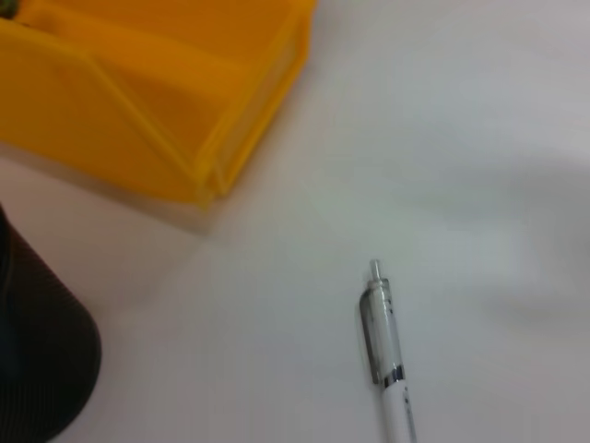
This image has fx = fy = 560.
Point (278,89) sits 12.0 inches from the camera.
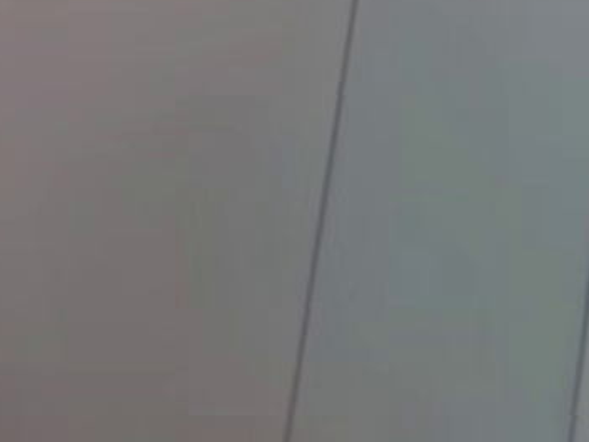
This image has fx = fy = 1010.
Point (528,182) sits 30.7 inches from the camera.
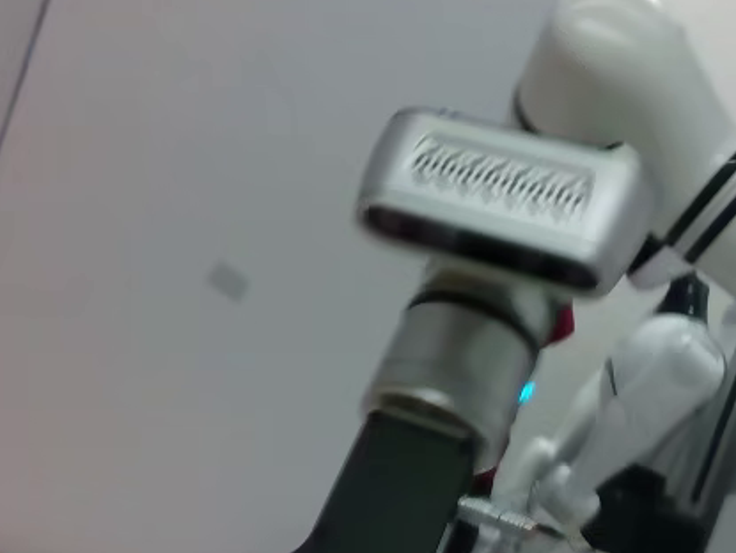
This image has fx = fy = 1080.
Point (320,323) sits 31.2 inches from the camera.
